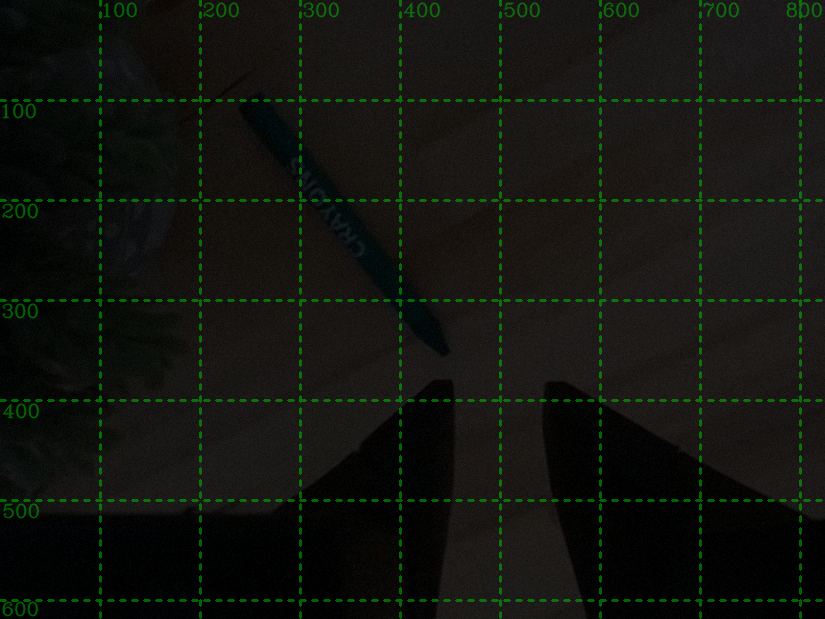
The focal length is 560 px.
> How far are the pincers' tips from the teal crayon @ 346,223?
75 millimeters
